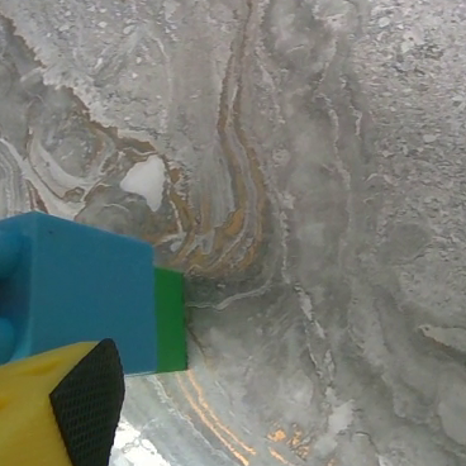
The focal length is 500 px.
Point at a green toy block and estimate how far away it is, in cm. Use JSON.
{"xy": [171, 341], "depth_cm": 15.2}
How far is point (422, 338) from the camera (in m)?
0.14
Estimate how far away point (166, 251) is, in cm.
17.2
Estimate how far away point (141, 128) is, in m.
0.19
